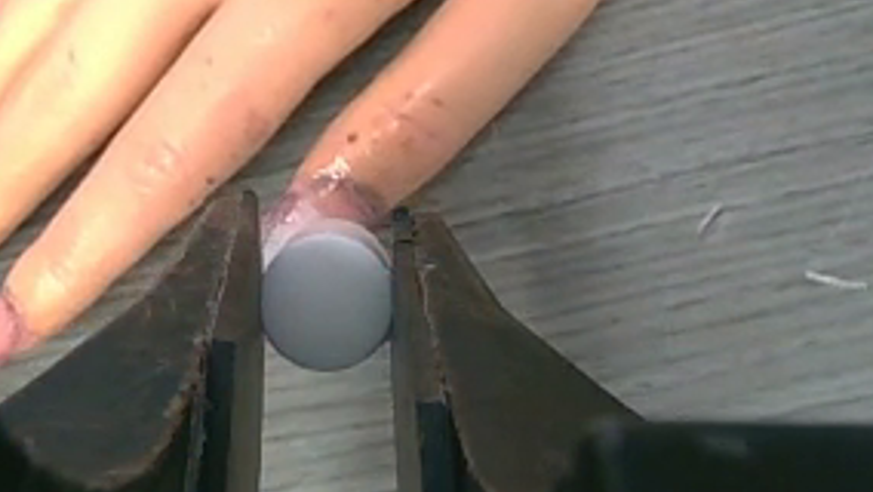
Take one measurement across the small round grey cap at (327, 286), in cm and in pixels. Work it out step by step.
Real size ≈ 1.6 cm
Opposite edges: (327, 219), (327, 370)
Size in pixels = 370 - 219 = 151 px
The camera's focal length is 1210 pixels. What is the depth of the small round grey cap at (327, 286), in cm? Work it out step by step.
Distance = focal length * real size / size in pixels = 1210 * 1.6 / 151 = 12.8 cm
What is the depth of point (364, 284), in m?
0.131
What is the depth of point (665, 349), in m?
0.177
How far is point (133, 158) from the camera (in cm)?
18.2
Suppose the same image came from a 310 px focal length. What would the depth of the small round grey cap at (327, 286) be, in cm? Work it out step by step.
Distance = focal length * real size / size in pixels = 310 * 1.6 / 151 = 3.3 cm
